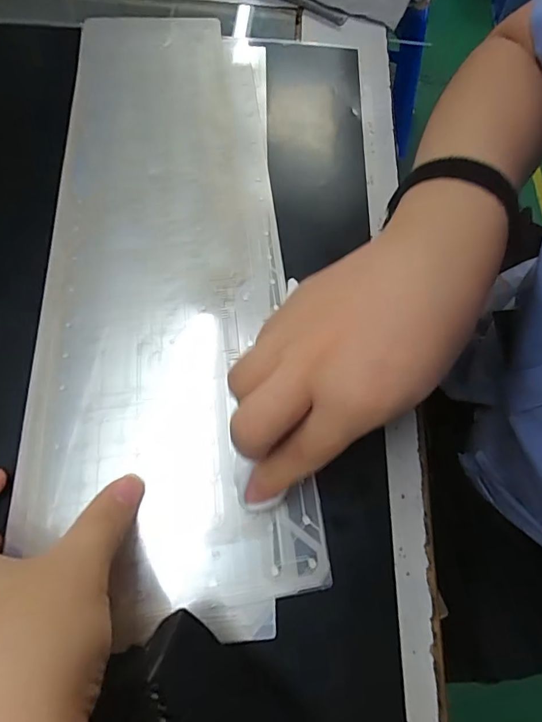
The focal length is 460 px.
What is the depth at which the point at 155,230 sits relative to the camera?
0.975 feet

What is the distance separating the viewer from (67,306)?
27.7 cm

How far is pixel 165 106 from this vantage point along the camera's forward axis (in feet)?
1.14

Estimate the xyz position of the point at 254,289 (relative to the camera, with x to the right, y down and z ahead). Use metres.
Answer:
(-0.009, -0.046, 0.280)

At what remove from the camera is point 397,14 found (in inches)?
15.66

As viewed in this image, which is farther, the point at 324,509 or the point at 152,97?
the point at 152,97

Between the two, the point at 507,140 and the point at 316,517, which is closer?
the point at 316,517

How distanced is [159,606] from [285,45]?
423 millimetres

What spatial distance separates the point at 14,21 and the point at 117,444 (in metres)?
0.39

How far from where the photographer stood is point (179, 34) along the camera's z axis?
375 mm

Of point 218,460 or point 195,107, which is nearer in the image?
point 218,460

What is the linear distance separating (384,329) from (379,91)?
11.09 inches

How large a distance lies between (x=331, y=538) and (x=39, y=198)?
39.5 centimetres

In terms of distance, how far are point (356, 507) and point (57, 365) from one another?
176mm

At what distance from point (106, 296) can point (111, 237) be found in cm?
4.4

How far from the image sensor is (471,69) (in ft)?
0.94

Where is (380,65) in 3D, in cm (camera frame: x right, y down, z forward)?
(9.5, -26.2, 36.2)

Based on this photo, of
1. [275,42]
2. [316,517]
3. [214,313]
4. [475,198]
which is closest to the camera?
[475,198]

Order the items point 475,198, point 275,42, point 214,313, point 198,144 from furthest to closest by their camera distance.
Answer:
1. point 275,42
2. point 198,144
3. point 214,313
4. point 475,198

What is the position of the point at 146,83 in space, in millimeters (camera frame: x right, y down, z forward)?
(-100, -226, 351)

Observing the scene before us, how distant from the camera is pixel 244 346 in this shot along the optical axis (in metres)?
0.27

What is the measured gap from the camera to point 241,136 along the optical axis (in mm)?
330

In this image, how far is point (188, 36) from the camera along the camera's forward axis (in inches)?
14.77
